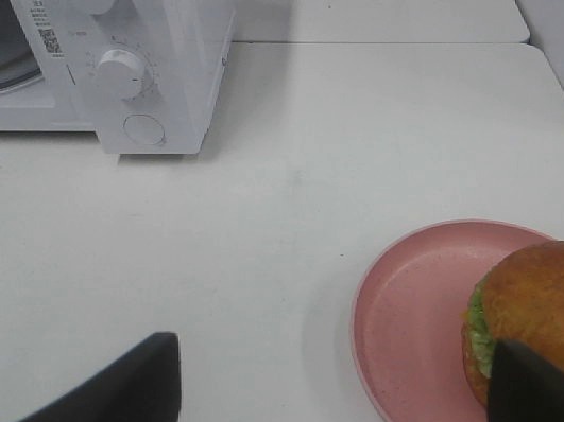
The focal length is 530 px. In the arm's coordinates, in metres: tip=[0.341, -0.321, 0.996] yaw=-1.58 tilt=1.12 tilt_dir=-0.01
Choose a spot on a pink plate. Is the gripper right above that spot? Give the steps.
Pink plate: at (410, 338)
Spot straight below the gripper: below the picture
Gap right in the picture ≈ 0.059 m
Gap up in the picture ≈ 0.152 m
Picture right, in the arm's axes = (cos(yaw), sin(yaw)) = (cos(-1.58), sin(-1.58)) = (-0.009, -1.000)
Picture up, in the arm's axes = (-sin(yaw), cos(yaw)) = (1.000, -0.009)
Move = gap right · picture right + gap up · picture up = 0.059 · (-0.009, -1.000) + 0.152 · (1.000, -0.009) = (0.151, -0.060) m
New position = tip + move = (0.341, -0.321) + (0.151, -0.060) = (0.492, -0.381) m
Distance to move = √(0.151² + (-0.060)²) = 0.162 m
Lined up (within 0.02 m)? 0.162 ≥ 0.02, so no
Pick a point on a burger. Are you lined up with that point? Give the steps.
Burger: at (563, 313)
Spot straight below the gripper: below the picture
Gap right in the picture ≈ 0.130 m
Gap up in the picture ≈ 0.112 m
Picture right, in the arm's axes = (cos(yaw), sin(yaw)) = (cos(-1.58), sin(-1.58)) = (-0.009, -1.000)
Picture up, in the arm's axes = (-sin(yaw), cos(yaw)) = (1.000, -0.009)
Move = gap right · picture right + gap up · picture up = 0.130 · (-0.009, -1.000) + 0.112 · (1.000, -0.009) = (0.111, -0.131) m
New position = tip + move = (0.341, -0.321) + (0.111, -0.131) = (0.452, -0.452) m
Distance to move = √(0.111² + (-0.131)²) = 0.172 m
Lined up (within 0.02 m)? 0.172 ≥ 0.02, so no
